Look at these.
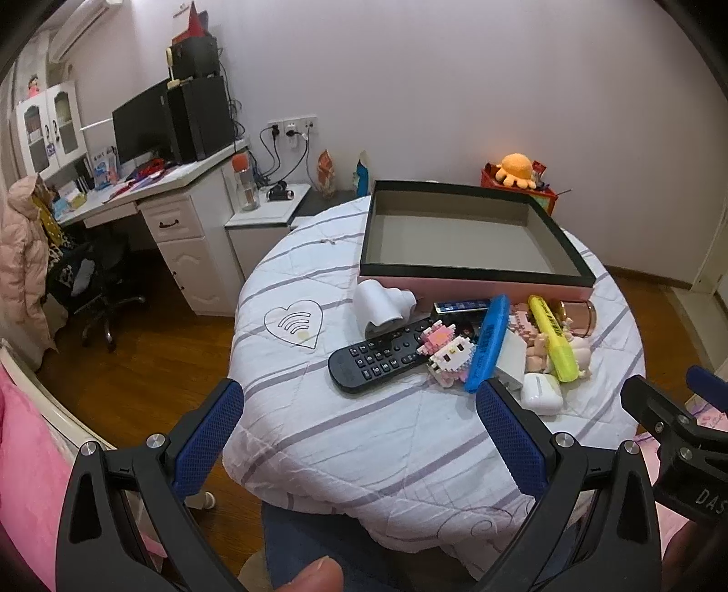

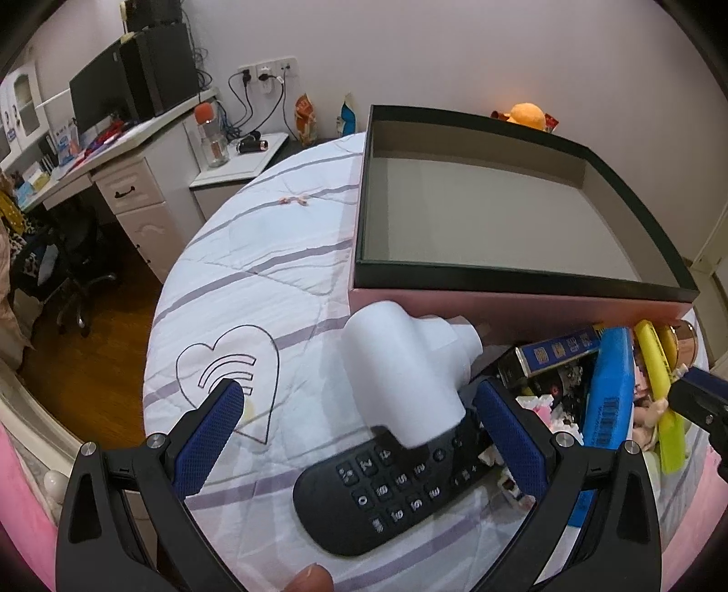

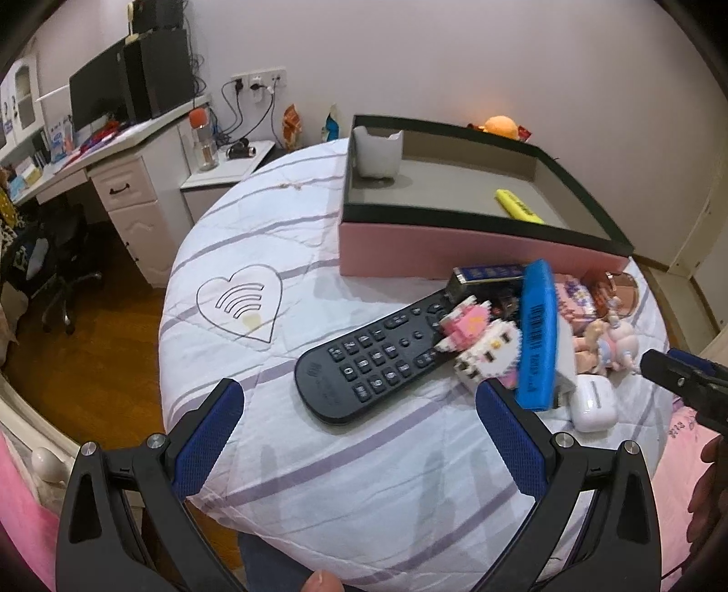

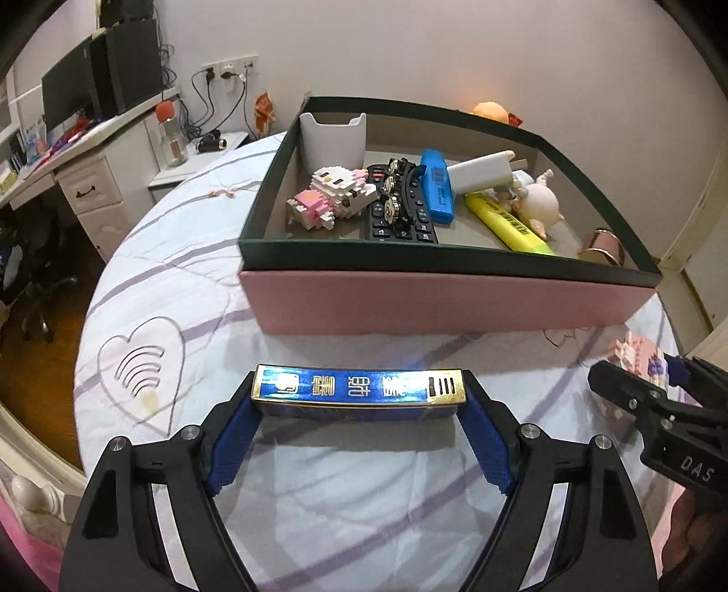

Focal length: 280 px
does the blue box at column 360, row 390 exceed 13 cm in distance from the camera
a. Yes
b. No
b.
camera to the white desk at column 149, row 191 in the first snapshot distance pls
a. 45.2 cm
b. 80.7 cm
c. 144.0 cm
b.
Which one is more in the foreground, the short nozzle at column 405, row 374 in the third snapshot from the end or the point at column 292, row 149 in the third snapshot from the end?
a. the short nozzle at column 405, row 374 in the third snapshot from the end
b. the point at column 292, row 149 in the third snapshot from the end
a.
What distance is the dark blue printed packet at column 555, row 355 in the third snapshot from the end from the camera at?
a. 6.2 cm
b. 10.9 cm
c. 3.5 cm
b.
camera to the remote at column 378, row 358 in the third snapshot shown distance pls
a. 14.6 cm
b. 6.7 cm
a.
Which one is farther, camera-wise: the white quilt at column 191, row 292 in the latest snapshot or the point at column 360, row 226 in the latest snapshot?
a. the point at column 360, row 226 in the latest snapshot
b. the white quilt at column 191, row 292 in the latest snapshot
a.
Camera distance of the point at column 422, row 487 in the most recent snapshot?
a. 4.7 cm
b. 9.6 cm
b.
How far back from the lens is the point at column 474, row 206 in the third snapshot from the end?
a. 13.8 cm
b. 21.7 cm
b.
